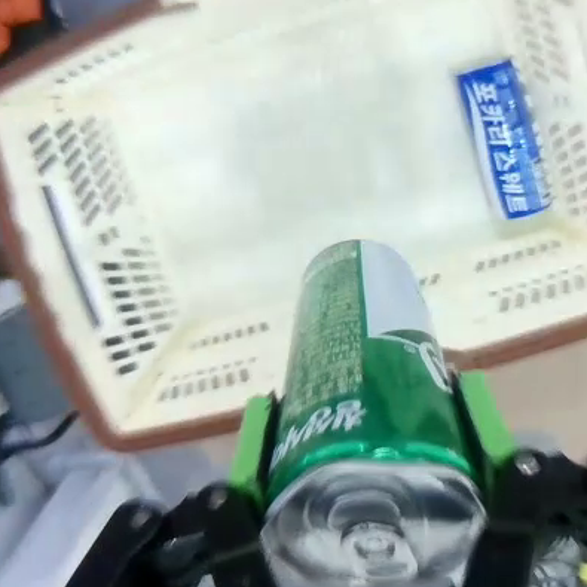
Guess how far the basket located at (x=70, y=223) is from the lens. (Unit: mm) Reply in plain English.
The basket located at (x=70, y=223) appears at a camera distance of 349 mm.
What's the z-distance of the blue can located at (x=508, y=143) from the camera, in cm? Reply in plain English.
The estimated depth of the blue can located at (x=508, y=143) from the camera is 41.7 cm.
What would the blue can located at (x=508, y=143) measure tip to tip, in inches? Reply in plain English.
At full length, the blue can located at (x=508, y=143) measures close to 5.1 in.
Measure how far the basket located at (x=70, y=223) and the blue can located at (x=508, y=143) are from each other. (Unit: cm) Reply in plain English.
The Euclidean distance from the basket located at (x=70, y=223) to the blue can located at (x=508, y=143) measures 34.1 cm.
